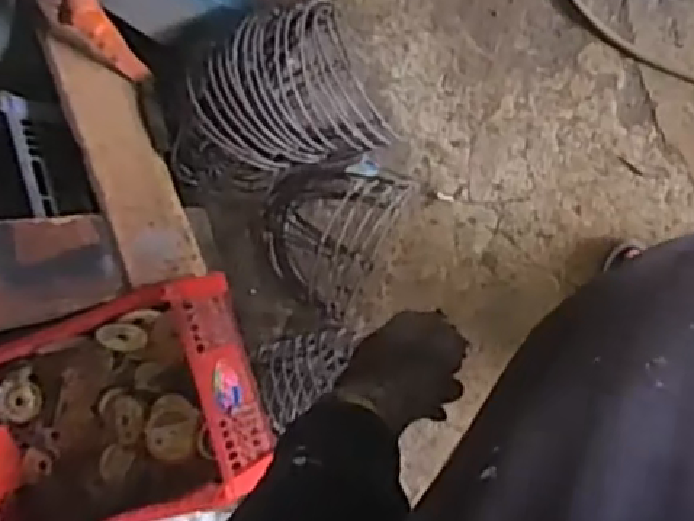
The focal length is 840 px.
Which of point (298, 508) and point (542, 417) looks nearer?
point (542, 417)

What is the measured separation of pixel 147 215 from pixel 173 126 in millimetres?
154

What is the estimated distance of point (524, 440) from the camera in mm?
308

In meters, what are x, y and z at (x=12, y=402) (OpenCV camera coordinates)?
(-0.486, 0.206, 1.436)

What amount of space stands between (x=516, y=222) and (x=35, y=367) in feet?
2.523

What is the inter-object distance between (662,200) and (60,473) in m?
1.005

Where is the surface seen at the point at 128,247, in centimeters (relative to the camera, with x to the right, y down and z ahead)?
(-29.9, -2.4, 129.8)

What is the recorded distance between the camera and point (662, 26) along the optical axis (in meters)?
1.222

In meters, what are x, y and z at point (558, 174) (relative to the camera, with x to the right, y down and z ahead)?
(0.338, -0.136, 1.308)

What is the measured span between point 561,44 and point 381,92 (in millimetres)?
307

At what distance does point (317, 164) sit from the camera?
1.384m

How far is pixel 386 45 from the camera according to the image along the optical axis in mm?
1380

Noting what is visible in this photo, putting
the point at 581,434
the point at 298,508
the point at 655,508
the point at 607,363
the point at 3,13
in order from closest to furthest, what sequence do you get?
the point at 655,508 → the point at 581,434 → the point at 607,363 → the point at 298,508 → the point at 3,13

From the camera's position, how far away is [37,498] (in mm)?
1421

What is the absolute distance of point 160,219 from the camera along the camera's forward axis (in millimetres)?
1355

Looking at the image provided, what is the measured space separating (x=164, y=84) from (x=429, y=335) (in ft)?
2.804

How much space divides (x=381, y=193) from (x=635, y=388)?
3.427 feet

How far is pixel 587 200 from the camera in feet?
4.247

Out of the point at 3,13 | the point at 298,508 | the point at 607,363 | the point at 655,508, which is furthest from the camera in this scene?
the point at 3,13

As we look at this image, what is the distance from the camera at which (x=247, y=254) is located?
4.924ft

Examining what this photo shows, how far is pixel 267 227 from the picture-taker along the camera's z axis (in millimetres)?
1453

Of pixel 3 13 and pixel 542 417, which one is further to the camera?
pixel 3 13
